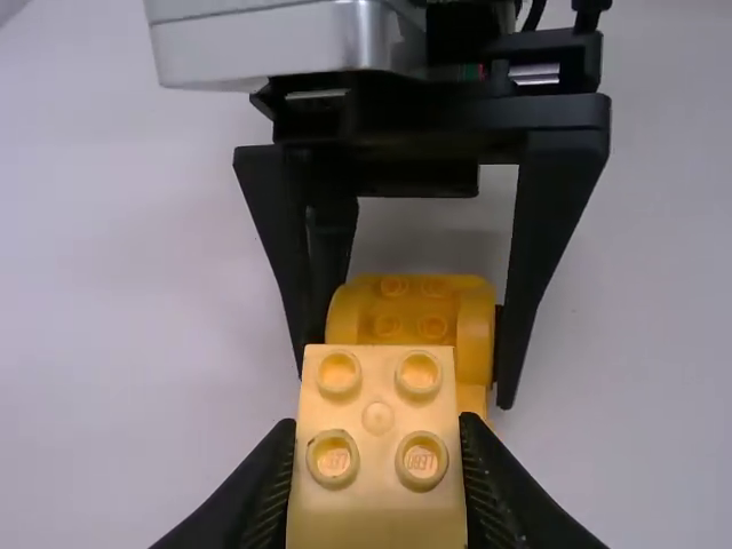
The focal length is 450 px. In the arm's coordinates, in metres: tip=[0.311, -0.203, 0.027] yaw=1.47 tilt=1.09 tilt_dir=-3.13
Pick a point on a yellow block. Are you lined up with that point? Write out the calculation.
Yellow block: pixel (378, 515)
Spot straight below the gripper: (378, 440)
Error right in the picture: about 0.002 m
Error up in the picture: about -0.015 m
Picture right, in the arm's axes = (cos(yaw), sin(yaw)) = (cos(1.47), sin(1.47)) = (0.101, 0.995)
Picture up, in the arm's axes = (-sin(yaw), cos(yaw)) = (-0.995, 0.101)
Move = error right * picture right + error up * picture up = 0.002 * (0.101, 0.995) + (-0.015) * (-0.995, 0.101) = (0.015, 0.000) m
Goal = tip + move = (0.311, -0.203) + (0.015, 0.000) = (0.326, -0.203) m
Length of the move = sqrt(0.015^2 + 0.000^2) = 0.015 m
Lined up (within 0.02 m)? 0.015 < 0.02, so yes
